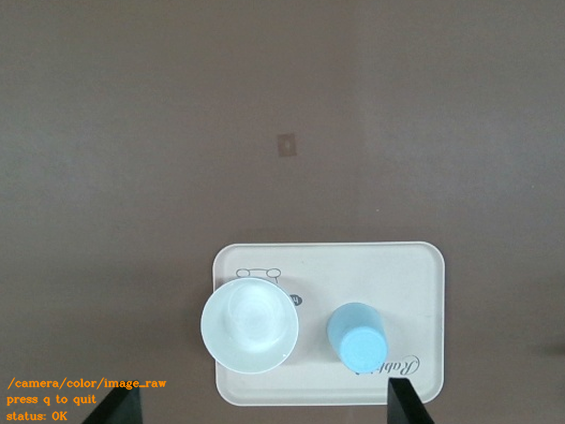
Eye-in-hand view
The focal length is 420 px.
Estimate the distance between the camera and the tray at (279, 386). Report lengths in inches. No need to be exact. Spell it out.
Twenty-two inches

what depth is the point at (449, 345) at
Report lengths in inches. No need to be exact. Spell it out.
Twenty-two inches

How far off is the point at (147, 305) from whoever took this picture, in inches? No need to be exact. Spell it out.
Twenty-two inches

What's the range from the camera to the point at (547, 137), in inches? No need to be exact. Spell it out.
Twenty-one inches

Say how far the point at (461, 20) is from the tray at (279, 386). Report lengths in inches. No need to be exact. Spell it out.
Twenty-one inches

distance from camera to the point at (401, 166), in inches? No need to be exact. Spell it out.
Twenty-two inches

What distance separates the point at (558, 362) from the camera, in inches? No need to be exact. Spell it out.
Twenty-one inches

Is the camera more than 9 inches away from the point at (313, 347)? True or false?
True

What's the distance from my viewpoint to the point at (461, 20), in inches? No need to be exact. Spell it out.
Twenty-one inches

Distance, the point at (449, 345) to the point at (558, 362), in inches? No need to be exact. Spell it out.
Six inches

